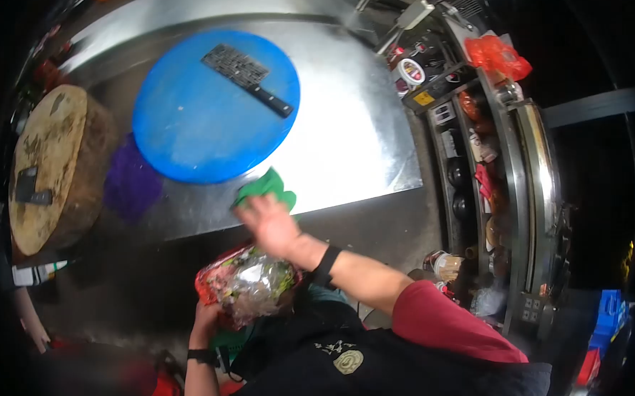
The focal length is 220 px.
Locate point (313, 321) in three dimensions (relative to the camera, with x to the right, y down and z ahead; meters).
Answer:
(-0.013, 0.307, 0.484)

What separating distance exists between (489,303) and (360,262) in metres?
1.605

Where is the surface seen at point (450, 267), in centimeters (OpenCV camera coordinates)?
(104.9, 54.6, 144.4)

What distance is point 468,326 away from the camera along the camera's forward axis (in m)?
0.178

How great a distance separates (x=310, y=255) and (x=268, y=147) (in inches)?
9.50

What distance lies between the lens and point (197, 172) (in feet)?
1.342

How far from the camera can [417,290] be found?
28.8 cm

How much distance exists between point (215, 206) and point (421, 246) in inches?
63.69

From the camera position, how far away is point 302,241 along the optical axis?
40.8 cm

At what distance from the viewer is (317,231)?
1.383 m

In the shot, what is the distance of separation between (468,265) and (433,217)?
0.522m

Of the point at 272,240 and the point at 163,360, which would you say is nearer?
the point at 272,240

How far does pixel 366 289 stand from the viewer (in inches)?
13.55

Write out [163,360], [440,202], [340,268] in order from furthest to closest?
[440,202], [163,360], [340,268]

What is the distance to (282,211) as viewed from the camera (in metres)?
0.435

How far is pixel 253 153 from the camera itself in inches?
17.56

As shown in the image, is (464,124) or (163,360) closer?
(163,360)

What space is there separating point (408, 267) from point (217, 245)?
151.7cm

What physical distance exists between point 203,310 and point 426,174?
71.47 inches

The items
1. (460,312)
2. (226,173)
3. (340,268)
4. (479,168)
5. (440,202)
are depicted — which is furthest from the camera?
(440,202)

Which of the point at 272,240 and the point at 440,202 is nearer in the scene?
the point at 272,240

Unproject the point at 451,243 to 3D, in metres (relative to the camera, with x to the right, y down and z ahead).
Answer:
(1.078, 0.365, 1.503)

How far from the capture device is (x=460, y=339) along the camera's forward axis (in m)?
0.163
